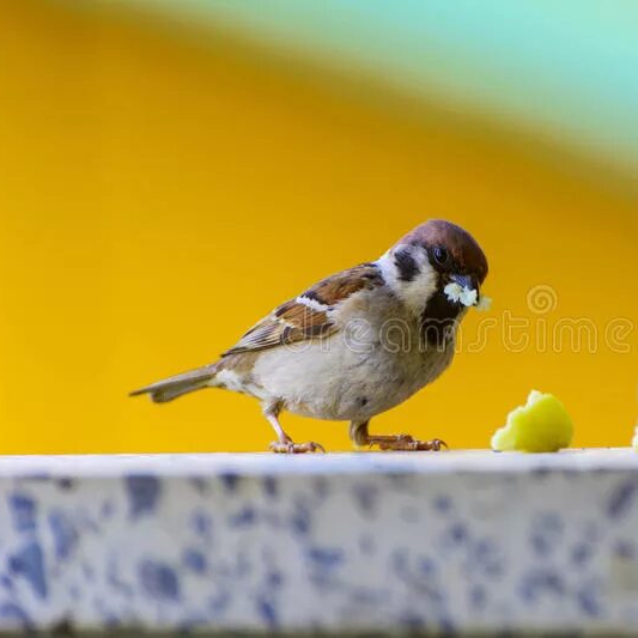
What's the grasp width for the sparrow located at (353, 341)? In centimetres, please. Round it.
The sparrow located at (353, 341): about 6 centimetres.
